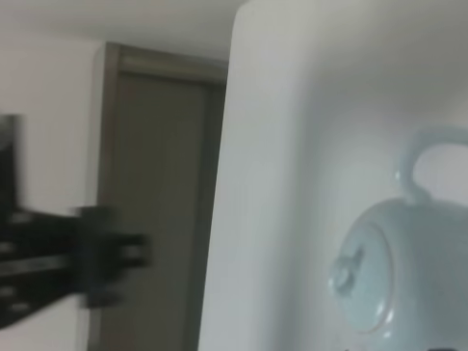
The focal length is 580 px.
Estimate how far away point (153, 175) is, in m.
1.022
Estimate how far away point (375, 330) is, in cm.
23.3
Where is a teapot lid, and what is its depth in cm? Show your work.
Location: (362, 272)
Edge pixels: (361, 224), (361, 331)
Size in pixels = 331 − 224 = 107 px
Real size ≈ 4.3 cm
Distance from the camera = focal length × real size ÷ size in pixels = 580 × 4.3 ÷ 107 = 23.3 cm
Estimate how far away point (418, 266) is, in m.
0.224
